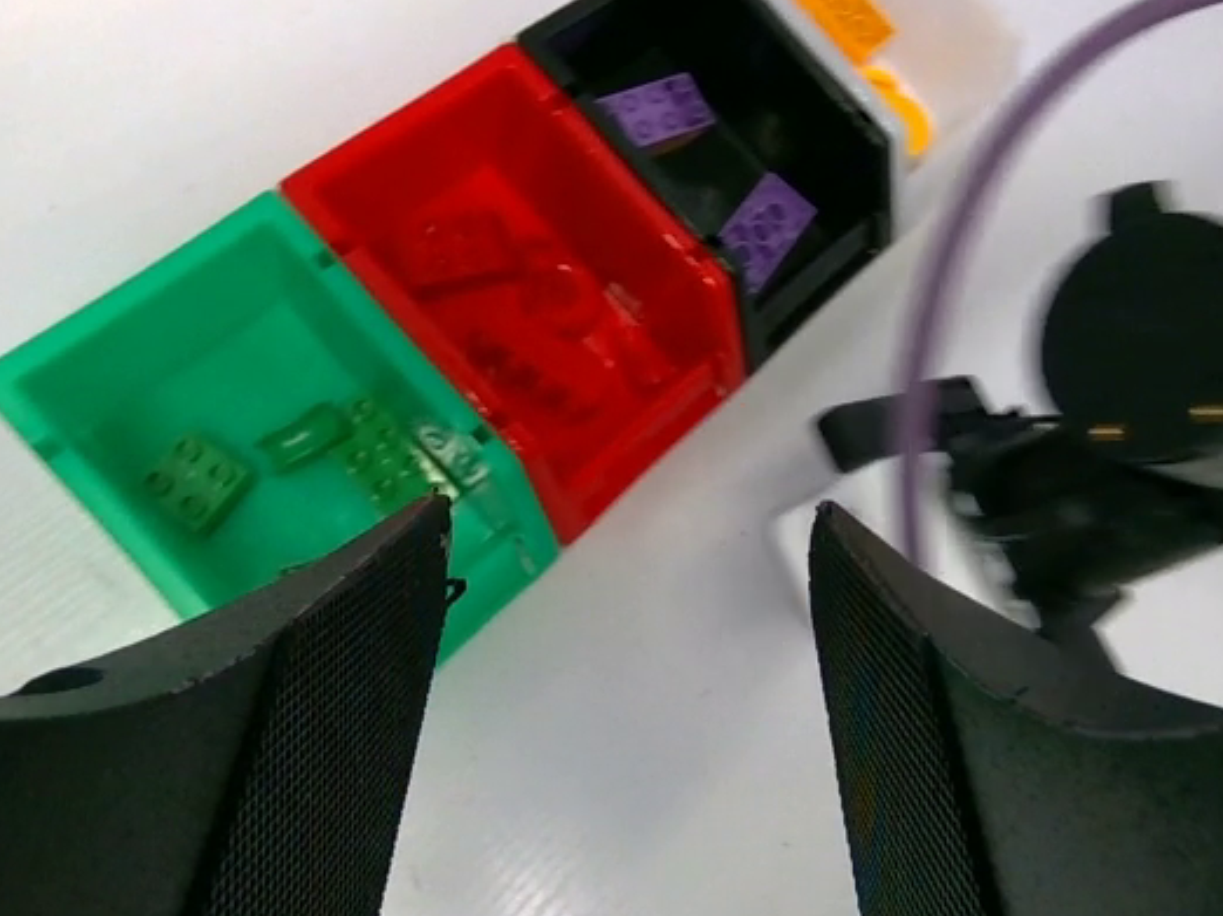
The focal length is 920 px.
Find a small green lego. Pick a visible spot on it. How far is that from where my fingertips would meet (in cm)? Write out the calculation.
Where the fingertips would meet: pixel (625, 517), depth ≈ 14.9 cm
Small green lego: pixel (200, 483), depth ≈ 36.6 cm
Forward = object depth - fingertip depth = 36.6 - 14.9 = 21.7 cm
Right of the fingertips ≈ -17.9 cm
Down from the fingertips ≈ 1.2 cm
Distance = √(forward² + right² + down²) = √(21.7² + (-17.9)² + 1.2²) = 28.2 cm
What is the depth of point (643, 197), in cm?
39.2
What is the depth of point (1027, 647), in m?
0.088
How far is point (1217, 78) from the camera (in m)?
0.645
